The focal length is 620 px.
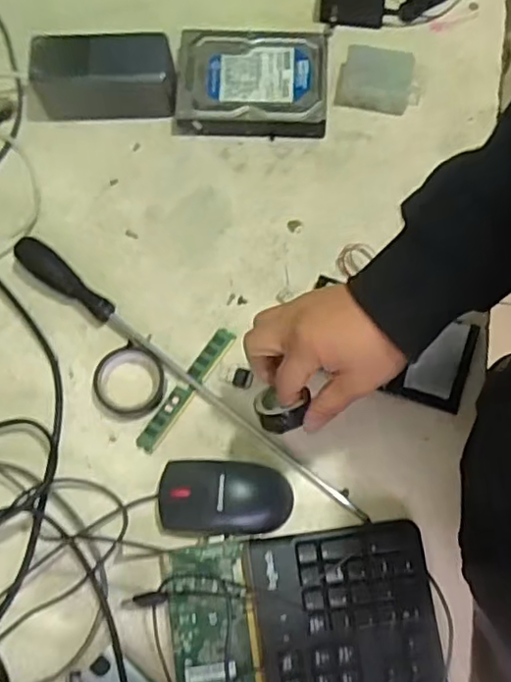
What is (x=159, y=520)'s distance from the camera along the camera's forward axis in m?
0.516

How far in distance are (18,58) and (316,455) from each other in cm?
48.2

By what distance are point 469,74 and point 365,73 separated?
0.353 ft

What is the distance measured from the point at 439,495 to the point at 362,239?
251mm

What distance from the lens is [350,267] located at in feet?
1.956

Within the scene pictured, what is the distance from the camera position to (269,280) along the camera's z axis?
1.956 feet

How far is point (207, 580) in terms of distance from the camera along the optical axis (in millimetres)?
482

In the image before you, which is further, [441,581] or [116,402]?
[116,402]

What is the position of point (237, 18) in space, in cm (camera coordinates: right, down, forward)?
(-1.4, -31.2, 68.8)

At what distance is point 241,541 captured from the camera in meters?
0.494

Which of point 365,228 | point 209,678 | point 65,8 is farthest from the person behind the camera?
point 65,8

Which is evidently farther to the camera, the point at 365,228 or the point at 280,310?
the point at 365,228

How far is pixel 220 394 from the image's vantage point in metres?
0.555

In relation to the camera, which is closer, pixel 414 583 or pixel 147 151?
pixel 414 583

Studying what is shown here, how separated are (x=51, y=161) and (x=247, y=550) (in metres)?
0.416

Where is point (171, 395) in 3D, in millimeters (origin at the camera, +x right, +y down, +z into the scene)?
(-73, 53, 555)

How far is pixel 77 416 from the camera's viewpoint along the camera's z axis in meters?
0.558

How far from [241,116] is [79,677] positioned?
0.520 metres

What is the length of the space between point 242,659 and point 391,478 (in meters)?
0.196

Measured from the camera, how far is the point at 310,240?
0.612 meters

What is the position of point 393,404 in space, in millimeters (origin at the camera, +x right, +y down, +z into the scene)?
(124, 60, 545)

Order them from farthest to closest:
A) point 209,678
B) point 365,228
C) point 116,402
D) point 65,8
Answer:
1. point 65,8
2. point 365,228
3. point 116,402
4. point 209,678

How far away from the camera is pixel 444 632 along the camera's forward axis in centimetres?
46.6
